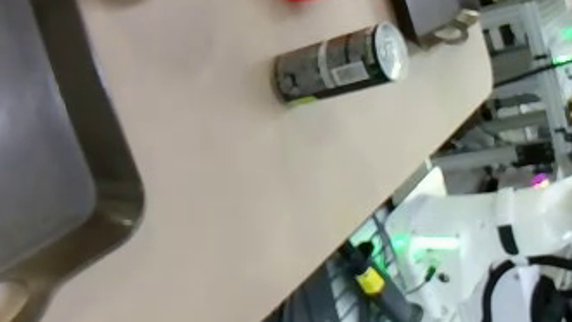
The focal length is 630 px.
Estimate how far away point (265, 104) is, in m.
0.55
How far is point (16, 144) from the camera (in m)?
0.34
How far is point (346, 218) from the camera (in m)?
0.64
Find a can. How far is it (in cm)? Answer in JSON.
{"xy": [365, 57], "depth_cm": 50.2}
